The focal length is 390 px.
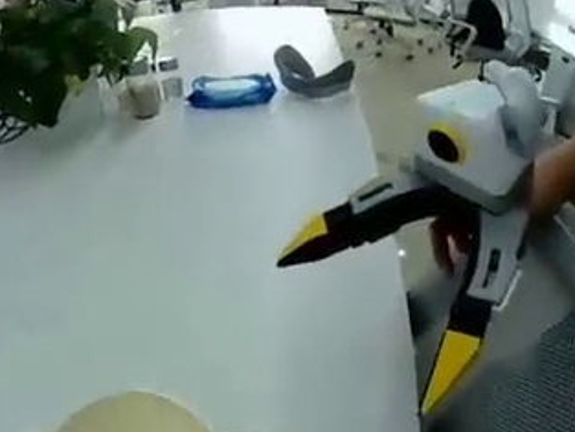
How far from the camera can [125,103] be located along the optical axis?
0.737m

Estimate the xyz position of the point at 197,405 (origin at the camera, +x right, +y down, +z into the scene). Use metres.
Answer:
(-0.076, 0.165, 0.305)

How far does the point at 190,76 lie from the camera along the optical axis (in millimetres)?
916

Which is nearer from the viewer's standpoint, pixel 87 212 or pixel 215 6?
pixel 87 212

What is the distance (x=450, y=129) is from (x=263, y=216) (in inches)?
12.89

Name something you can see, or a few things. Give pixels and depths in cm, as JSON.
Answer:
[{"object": "potted plant", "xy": [59, 45], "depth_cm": 54.6}, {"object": "table", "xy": [89, 258], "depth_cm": 43.7}]

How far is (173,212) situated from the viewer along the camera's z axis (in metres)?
0.506

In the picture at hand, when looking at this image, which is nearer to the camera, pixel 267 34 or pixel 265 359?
pixel 265 359

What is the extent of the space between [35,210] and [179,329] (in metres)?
0.344

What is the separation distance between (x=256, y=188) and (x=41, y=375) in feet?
1.209

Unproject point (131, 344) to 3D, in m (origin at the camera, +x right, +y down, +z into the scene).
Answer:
(-0.154, 0.126, 0.349)

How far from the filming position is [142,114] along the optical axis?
0.735 metres

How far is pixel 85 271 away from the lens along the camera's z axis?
421mm

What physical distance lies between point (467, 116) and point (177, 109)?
670mm

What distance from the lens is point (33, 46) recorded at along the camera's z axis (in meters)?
0.523

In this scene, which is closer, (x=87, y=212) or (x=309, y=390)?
(x=309, y=390)

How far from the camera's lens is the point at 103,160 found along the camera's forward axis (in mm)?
614

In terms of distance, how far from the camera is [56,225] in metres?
0.486
